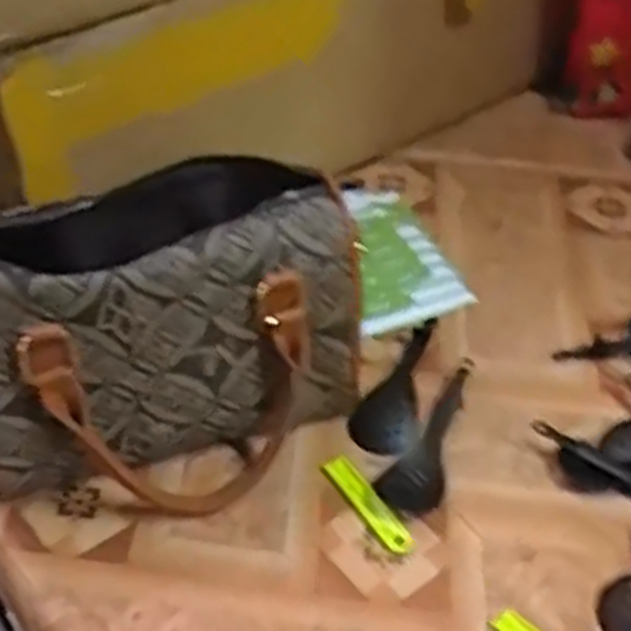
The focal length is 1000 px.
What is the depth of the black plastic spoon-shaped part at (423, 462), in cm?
62.1
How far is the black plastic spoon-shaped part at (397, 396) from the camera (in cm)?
65.8
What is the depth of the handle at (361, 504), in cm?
58.3
